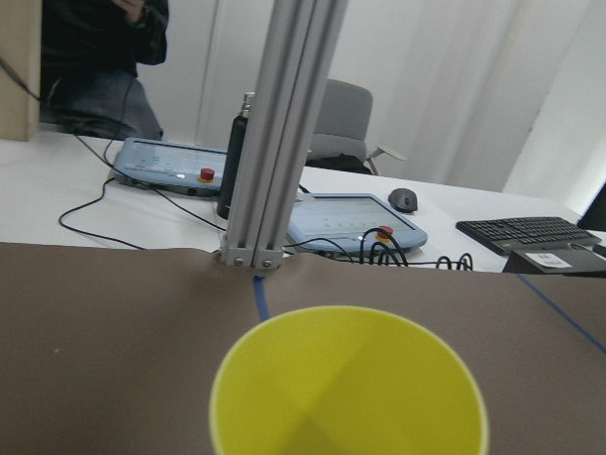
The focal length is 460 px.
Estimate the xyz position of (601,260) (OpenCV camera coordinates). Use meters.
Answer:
(0.593, 0.065, 0.906)

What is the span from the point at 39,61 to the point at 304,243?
2.290 feet

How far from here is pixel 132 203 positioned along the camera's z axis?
32.87 inches

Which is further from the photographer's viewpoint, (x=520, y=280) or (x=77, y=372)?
(x=520, y=280)

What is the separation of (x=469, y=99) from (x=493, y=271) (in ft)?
5.687

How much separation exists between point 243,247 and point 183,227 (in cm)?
33.4

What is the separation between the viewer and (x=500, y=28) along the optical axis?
2.234 meters

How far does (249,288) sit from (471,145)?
2176 millimetres

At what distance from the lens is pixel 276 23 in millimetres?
411

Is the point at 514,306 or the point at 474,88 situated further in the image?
the point at 474,88

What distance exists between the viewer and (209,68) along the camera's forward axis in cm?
223.8

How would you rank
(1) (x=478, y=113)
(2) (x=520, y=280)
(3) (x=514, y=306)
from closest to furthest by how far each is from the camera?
1. (3) (x=514, y=306)
2. (2) (x=520, y=280)
3. (1) (x=478, y=113)

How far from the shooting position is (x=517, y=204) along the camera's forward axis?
4.522 ft

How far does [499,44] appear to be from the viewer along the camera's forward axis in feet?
7.352

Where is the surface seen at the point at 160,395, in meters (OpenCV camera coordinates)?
(-0.103, 0.122, 0.335)

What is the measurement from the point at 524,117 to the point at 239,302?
2.078 m

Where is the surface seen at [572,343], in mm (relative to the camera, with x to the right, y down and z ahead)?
(314, 135, 532)

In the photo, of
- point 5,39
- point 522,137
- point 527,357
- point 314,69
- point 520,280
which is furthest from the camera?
point 522,137

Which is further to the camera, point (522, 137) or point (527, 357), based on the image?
point (522, 137)

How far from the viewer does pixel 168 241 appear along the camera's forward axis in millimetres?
748

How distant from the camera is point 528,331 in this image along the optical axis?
0.532m

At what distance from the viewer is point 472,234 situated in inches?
41.32

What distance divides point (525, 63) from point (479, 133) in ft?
1.236
